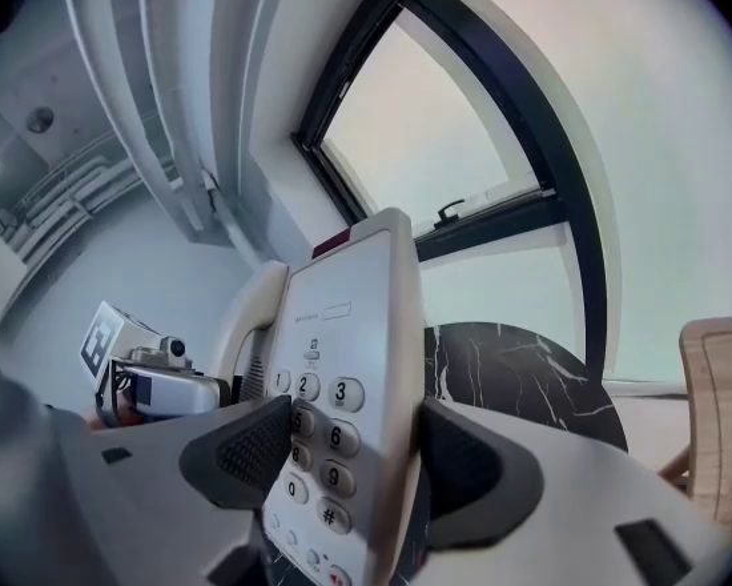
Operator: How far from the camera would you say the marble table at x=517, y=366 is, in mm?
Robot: 319 mm.
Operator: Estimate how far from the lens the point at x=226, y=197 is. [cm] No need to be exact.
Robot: 131 cm, roughly.
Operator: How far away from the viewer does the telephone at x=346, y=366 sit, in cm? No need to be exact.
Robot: Roughly 9 cm from the viewpoint.
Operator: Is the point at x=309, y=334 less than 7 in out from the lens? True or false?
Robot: true
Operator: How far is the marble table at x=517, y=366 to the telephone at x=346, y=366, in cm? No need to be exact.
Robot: I'd say 39 cm.
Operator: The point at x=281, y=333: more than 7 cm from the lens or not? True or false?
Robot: true
